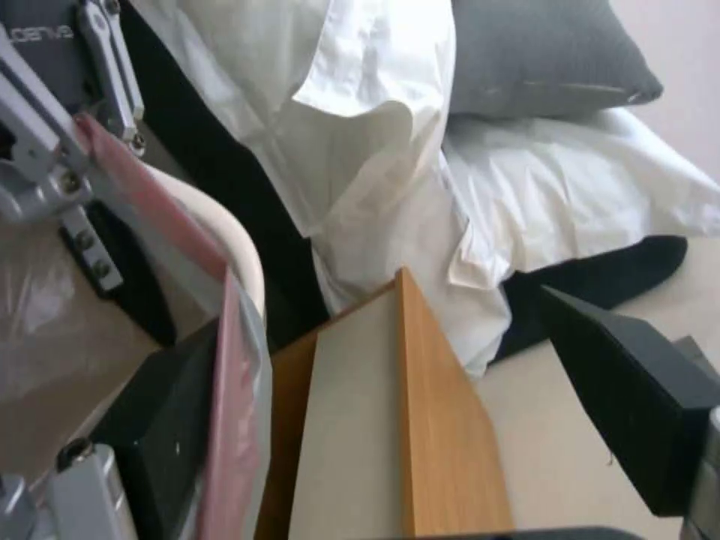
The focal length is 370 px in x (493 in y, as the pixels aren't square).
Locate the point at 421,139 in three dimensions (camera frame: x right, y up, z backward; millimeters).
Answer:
(56, 92, -336)

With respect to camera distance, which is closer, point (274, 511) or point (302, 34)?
point (302, 34)

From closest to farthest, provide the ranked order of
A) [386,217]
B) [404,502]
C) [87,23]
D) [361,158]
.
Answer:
[87,23]
[404,502]
[361,158]
[386,217]

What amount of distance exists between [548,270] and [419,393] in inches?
15.66

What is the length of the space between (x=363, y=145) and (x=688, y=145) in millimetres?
782

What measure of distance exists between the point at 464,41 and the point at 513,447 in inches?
20.35

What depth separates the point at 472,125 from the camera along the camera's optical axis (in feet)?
2.221

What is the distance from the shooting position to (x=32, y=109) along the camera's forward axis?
11.8cm

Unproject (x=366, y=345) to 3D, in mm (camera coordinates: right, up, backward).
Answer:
(8, -71, -474)

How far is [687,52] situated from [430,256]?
2.323 feet

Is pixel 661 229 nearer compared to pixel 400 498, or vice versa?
pixel 400 498

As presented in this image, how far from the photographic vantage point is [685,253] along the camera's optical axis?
0.611 metres

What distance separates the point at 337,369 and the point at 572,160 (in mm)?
468

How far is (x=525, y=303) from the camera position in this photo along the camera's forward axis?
697 mm

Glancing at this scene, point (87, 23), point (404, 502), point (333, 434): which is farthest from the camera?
point (333, 434)

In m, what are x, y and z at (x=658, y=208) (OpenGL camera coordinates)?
(0.487, 0.077, -0.589)

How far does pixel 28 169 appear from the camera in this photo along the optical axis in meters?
0.121

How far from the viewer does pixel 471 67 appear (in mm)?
572

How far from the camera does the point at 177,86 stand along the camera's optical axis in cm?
49.7

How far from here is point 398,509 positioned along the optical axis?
31.6 cm

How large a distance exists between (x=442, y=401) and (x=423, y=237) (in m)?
0.205

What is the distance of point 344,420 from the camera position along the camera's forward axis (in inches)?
16.72

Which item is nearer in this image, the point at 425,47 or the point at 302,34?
the point at 425,47
